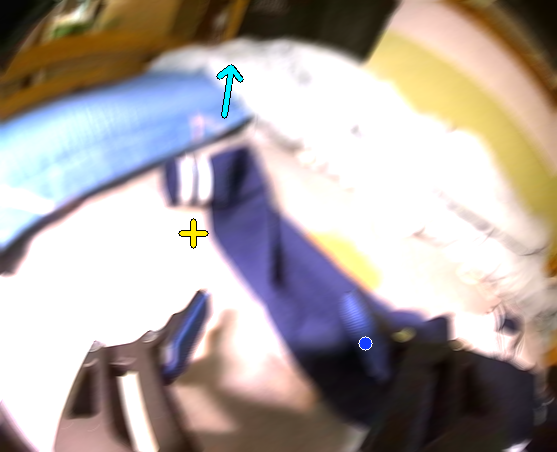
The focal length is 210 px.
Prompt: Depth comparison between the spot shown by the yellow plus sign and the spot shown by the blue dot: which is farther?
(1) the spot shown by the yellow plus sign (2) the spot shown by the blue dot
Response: (1) the spot shown by the yellow plus sign

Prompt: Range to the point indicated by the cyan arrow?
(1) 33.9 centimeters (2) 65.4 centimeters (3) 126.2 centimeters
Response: (1) 33.9 centimeters

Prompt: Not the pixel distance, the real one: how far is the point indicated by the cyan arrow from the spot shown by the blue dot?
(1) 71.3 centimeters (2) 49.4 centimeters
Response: (2) 49.4 centimeters

